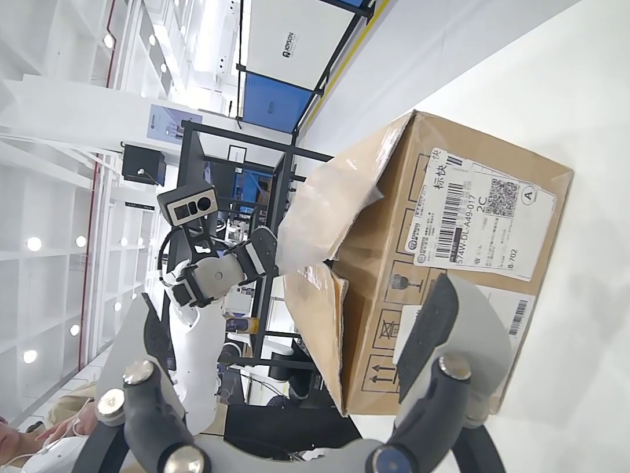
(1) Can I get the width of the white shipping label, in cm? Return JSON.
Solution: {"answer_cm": 8.3}
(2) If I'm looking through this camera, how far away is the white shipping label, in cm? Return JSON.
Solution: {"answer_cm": 21.9}
